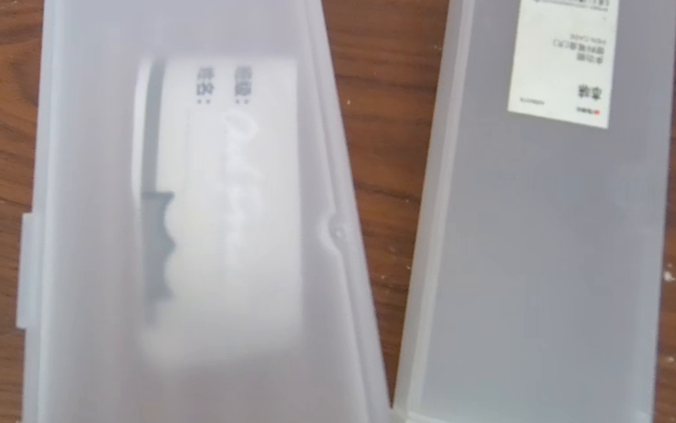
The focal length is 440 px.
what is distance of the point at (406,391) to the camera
0.161 m
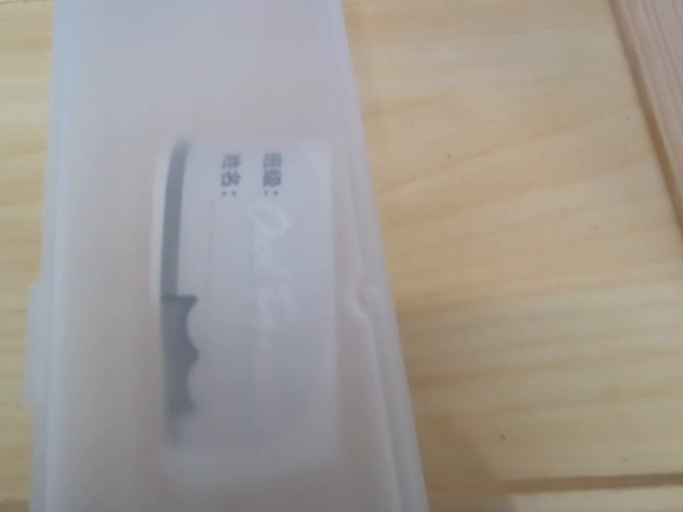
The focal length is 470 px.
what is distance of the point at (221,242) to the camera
0.102 m
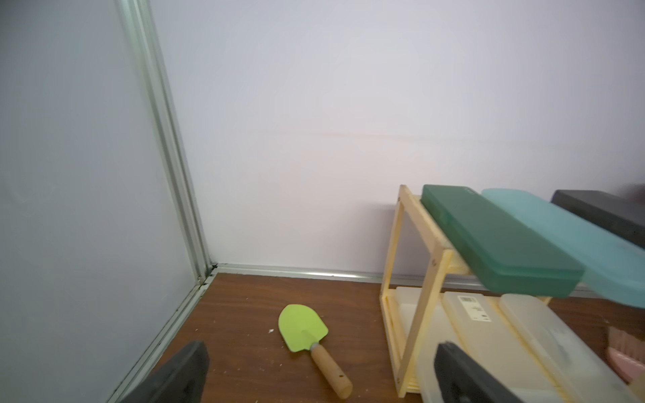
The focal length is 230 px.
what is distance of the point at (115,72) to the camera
0.324 m
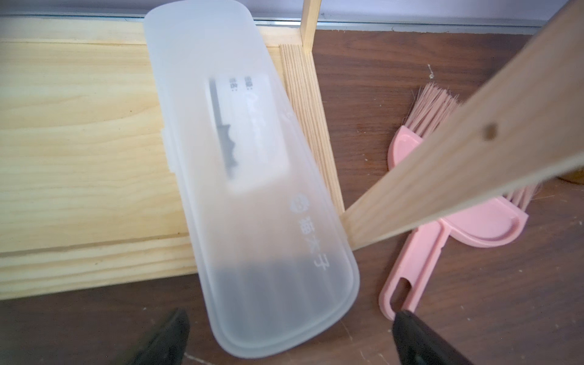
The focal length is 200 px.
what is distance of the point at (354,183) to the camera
0.165 m
